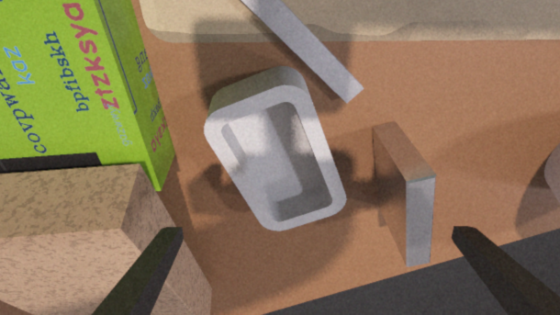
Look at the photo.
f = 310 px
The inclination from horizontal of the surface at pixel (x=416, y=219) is 0 deg.
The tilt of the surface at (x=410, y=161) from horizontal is 90 deg.
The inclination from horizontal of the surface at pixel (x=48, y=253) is 13 deg.
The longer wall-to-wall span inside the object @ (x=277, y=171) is 6.5 cm.
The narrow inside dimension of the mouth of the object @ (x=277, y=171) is 3.3 cm.
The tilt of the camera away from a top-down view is 36 deg.
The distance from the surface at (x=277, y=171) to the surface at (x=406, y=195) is 6.5 cm.
